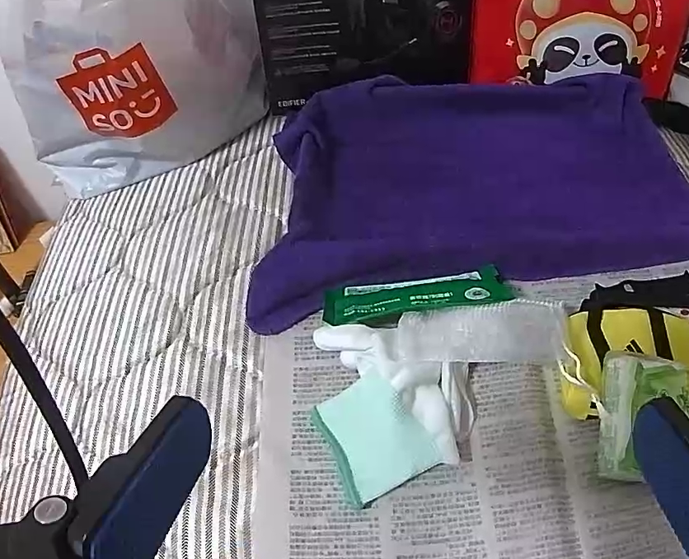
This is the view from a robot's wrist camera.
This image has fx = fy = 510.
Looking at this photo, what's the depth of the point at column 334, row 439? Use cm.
29.2 cm.
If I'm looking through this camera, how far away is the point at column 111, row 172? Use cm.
46.5 cm.
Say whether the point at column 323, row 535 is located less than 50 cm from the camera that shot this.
Yes.
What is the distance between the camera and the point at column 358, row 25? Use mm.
440 mm.
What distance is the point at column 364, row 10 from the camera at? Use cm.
42.8 cm.
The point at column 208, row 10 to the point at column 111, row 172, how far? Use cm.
18.3 cm.
